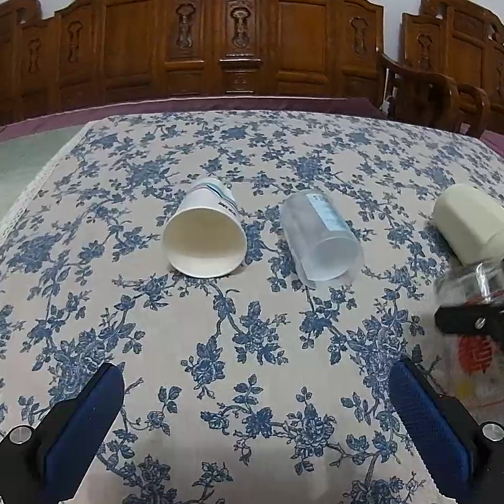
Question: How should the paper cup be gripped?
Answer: Grip it gently around its sides so that it doesn't get crushed.

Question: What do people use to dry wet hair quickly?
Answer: A hair dryer

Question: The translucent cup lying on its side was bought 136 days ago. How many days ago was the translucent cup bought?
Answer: It was bought 136 days ago.

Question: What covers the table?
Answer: A blue floral cloth

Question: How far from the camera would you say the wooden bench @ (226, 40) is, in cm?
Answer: about 105.8 cm

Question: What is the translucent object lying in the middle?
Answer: A clear plastic cup

